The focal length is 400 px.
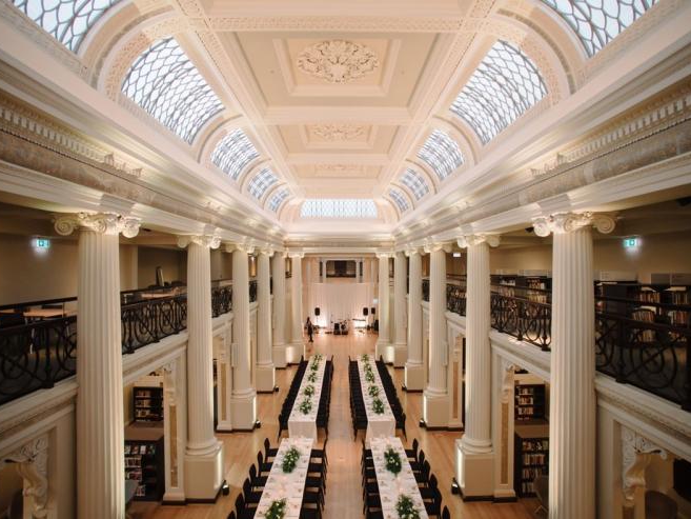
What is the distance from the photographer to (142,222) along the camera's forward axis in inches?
232

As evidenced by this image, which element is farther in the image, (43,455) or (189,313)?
(189,313)

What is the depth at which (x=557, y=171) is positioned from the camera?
15.9ft

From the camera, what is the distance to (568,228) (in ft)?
16.1

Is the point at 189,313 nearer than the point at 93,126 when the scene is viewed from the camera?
No

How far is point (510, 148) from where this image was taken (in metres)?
6.19

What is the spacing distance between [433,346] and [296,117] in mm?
7942

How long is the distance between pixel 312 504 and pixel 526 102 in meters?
8.89

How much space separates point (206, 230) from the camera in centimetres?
858

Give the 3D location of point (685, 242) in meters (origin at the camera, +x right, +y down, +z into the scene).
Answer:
(7.06, -0.35, 8.29)

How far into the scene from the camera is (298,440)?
9.76 m

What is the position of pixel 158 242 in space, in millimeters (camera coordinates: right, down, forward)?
(-5299, -477, 11341)

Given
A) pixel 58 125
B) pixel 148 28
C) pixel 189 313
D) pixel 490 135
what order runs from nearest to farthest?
pixel 58 125
pixel 148 28
pixel 490 135
pixel 189 313

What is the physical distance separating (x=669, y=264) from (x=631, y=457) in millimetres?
6057

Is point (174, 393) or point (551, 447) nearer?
point (551, 447)

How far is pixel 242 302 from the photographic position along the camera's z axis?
12.3m

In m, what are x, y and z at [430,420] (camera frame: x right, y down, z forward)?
(2.63, 4.97, 12.35)

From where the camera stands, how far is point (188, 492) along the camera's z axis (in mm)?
8513

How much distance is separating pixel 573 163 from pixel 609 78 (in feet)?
3.02

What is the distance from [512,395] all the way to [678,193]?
599 cm

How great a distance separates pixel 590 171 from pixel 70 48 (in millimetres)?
5563

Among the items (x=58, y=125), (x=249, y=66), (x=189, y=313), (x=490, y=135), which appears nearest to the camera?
(x=58, y=125)

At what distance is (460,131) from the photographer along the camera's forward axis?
7.71 meters
